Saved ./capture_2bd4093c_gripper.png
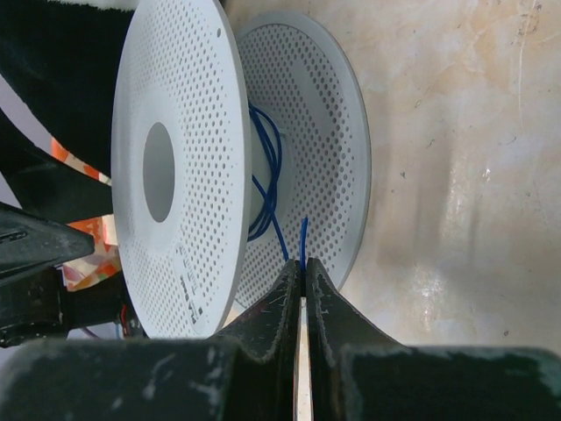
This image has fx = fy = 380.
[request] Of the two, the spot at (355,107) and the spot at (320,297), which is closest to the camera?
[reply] the spot at (320,297)
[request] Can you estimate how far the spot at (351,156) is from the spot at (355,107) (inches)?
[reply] ~1 inch
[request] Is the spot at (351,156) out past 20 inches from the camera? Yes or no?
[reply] no
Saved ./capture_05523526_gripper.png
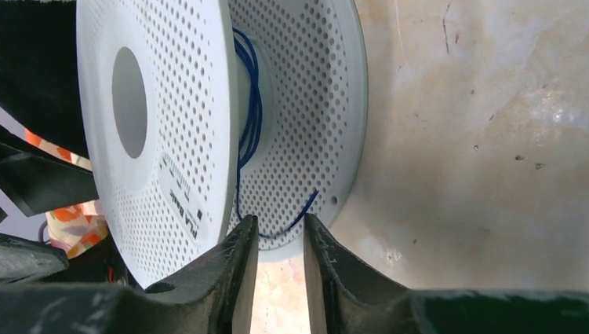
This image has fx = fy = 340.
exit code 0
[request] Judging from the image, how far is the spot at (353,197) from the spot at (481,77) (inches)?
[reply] ~3 inches
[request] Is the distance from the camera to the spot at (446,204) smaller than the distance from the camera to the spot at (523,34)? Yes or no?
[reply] no
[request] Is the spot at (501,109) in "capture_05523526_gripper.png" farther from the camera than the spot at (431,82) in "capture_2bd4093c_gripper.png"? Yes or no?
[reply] no
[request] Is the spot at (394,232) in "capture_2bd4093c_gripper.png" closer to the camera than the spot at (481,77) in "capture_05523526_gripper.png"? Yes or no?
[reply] no
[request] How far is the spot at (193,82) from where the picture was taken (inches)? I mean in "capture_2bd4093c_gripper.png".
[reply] ~7 inches
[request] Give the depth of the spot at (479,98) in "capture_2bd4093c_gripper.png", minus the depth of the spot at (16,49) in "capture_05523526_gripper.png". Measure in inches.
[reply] -5 inches
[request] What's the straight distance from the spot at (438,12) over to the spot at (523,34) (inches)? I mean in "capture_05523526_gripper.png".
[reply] ~1 inch
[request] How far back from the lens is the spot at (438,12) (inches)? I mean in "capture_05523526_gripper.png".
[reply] ~5 inches
